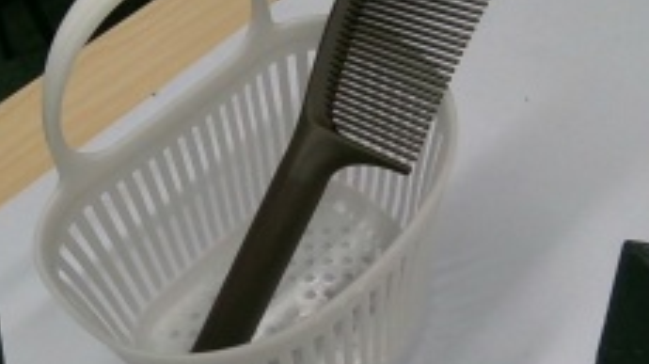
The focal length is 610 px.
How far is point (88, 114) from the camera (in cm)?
36.5
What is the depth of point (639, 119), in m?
0.294
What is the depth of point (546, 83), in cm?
31.4
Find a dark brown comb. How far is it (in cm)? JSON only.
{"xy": [365, 102], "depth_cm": 20.2}
